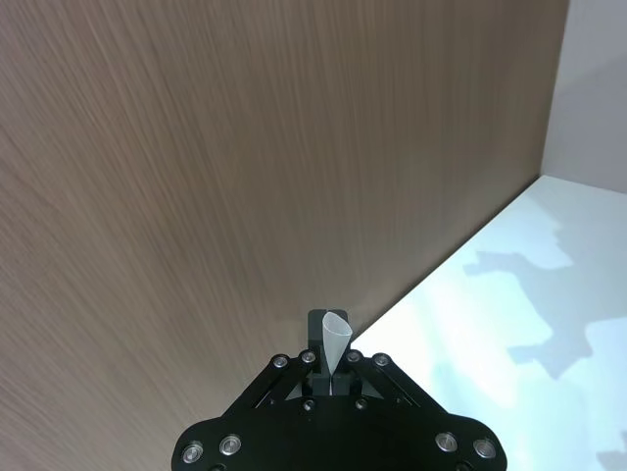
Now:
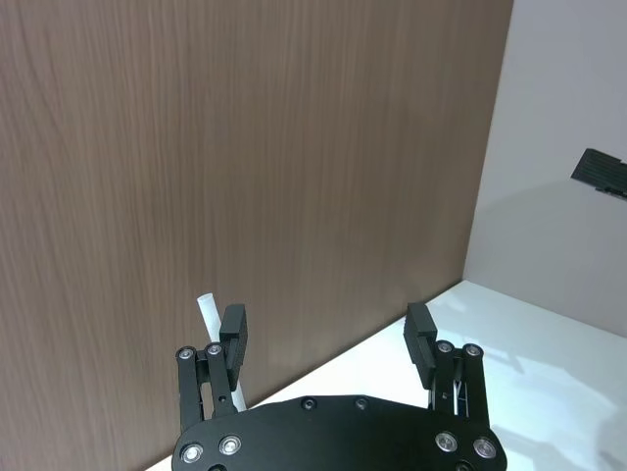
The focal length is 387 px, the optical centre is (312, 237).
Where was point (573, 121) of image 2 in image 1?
out of view
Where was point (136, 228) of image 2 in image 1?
[165, 260]
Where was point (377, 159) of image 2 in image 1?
[420, 81]
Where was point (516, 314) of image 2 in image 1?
[609, 210]
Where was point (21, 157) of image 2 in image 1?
[23, 243]
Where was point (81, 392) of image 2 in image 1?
[166, 403]
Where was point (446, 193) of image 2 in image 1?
[514, 86]
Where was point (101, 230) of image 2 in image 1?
[130, 275]
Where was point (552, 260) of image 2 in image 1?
out of view
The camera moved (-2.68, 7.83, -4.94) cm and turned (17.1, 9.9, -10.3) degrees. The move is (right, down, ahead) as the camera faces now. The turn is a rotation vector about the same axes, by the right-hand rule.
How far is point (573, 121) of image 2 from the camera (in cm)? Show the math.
Same point in image 1: out of view, so can't triangulate
Estimated depth ~ 59.4 cm
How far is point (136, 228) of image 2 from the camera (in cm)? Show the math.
Same point in image 1: (165, 260)
Lens distortion: small
Without the rotation = (165, 260) rotated by (-17.1, -9.9, 10.3) degrees = (57, 351)
Parallax in y = 351 - 228 = 123 px
Pixels from centre = 351 - 237 = 114 px
Depth = (focal length * move down - pixels from centre * move ahead) / parallax = (387 * 7.83 - 114 * (-4.94)) / 123 = (3030.21 - (-563.16)) / 123 = 3593.37 / 123 = 29.2 cm
